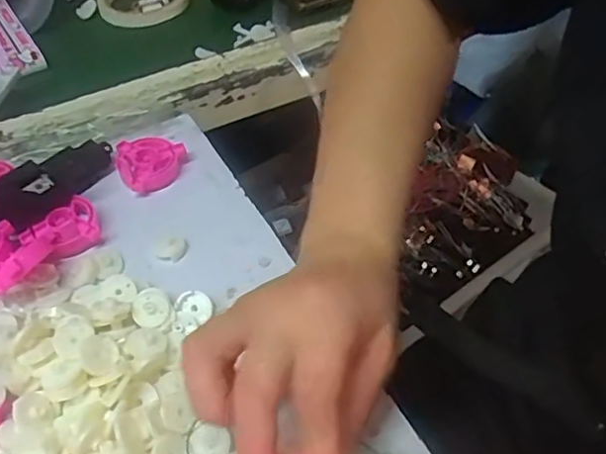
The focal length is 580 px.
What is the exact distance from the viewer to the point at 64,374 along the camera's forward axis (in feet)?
1.000

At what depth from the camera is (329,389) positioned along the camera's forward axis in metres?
0.249

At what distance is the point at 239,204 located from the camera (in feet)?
1.425

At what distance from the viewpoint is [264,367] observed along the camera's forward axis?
249 mm

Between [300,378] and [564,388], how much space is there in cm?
19.4

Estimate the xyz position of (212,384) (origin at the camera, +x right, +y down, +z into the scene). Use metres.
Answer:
(-0.040, 0.070, 0.249)

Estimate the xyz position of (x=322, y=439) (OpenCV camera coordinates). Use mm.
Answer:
(8, 92, 245)

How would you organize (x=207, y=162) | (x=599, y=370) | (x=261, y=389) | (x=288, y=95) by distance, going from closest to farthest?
(x=261, y=389), (x=599, y=370), (x=207, y=162), (x=288, y=95)

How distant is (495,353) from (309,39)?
0.336 meters

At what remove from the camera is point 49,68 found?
566mm

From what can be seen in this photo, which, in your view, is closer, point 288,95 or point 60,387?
point 60,387

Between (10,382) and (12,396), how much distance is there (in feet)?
0.033

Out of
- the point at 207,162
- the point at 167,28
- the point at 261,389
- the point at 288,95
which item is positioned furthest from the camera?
the point at 167,28

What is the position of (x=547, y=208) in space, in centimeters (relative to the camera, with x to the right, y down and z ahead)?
(32.5, -2.3, 80.9)

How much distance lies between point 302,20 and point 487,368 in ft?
1.262

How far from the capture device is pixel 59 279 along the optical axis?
38.0 centimetres

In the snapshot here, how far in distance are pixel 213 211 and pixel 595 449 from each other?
0.283 meters

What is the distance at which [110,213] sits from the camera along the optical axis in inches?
16.91

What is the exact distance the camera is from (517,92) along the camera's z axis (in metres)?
1.111

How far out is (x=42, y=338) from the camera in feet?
1.067

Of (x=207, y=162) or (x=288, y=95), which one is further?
(x=288, y=95)

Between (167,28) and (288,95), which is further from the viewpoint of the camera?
(167,28)

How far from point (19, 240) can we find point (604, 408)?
1.284ft
